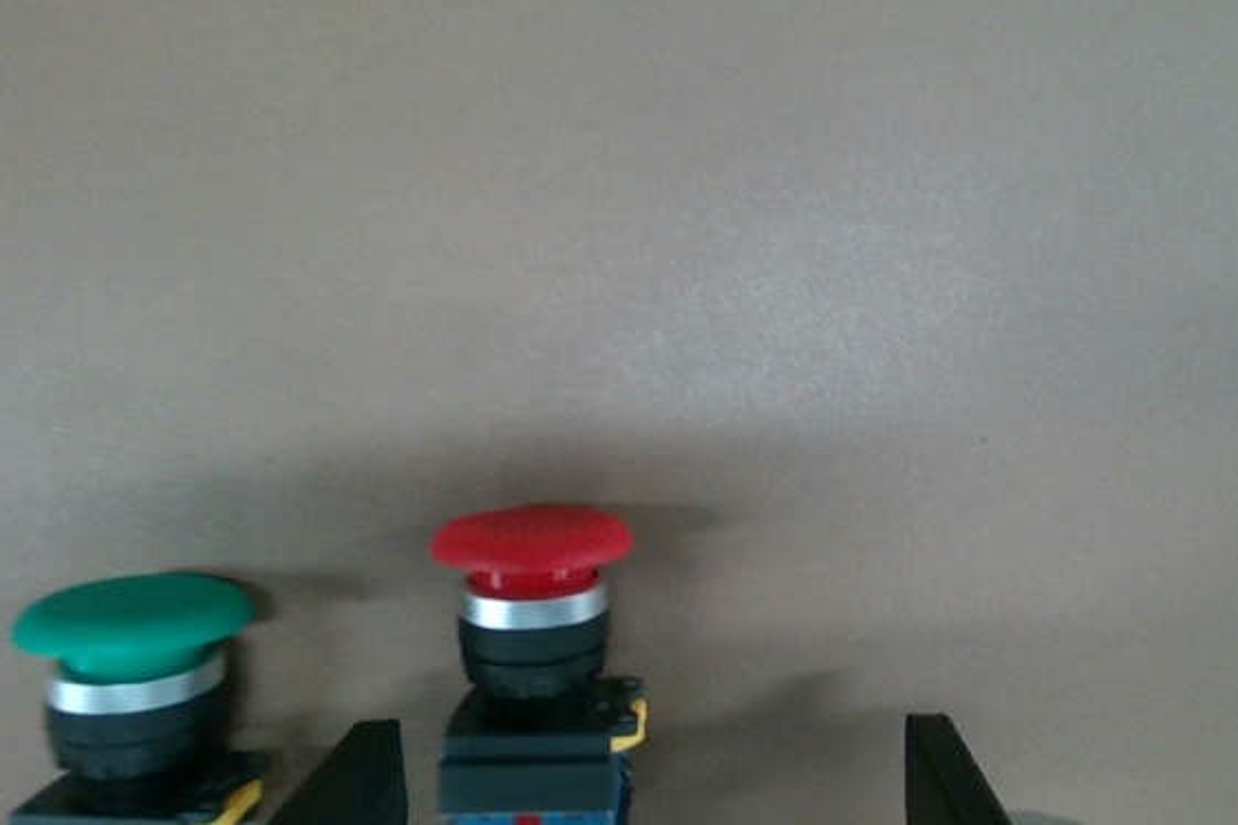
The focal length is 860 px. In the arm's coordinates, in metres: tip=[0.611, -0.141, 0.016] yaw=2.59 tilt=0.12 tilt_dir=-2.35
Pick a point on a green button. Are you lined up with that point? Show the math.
Green button: pixel (126, 662)
Where the gripper would land: (658, 688)
Gap right in the picture: about -0.100 m
Gap up in the picture: about 0.014 m
Picture right, in the arm's axes = (cos(yaw), sin(yaw)) = (cos(2.59), sin(2.59)) = (-0.852, 0.524)
Picture up, in the arm's axes = (-sin(yaw), cos(yaw)) = (-0.524, -0.852)
Move = gap right * picture right + gap up * picture up = -0.100 * (-0.852, 0.524) + 0.014 * (-0.524, -0.852) = (0.078, -0.064) m
Goal = tip + move = (0.611, -0.141) + (0.078, -0.064) = (0.689, -0.205) m
Distance to move = sqrt(0.078^2 + (-0.064)^2) = 0.101 m
Lined up (within 0.02 m)? 0.101 >= 0.02, so no
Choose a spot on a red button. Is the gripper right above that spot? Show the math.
Red button: pixel (530, 627)
Where the gripper would land: (658, 688)
Gap right in the picture: about -0.024 m
Gap up in the picture: about 0.019 m
Picture right, in the arm's axes = (cos(yaw), sin(yaw)) = (cos(2.59), sin(2.59)) = (-0.852, 0.524)
Picture up, in the arm's axes = (-sin(yaw), cos(yaw)) = (-0.524, -0.852)
Move = gap right * picture right + gap up * picture up = -0.024 * (-0.852, 0.524) + 0.019 * (-0.524, -0.852) = (0.010, -0.029) m
Goal = tip + move = (0.611, -0.141) + (0.010, -0.029) = (0.621, -0.170) m
Distance to move = sqrt(0.010^2 + (-0.029)^2) = 0.031 m
Lined up (within 0.02 m)? 0.031 >= 0.02, so no
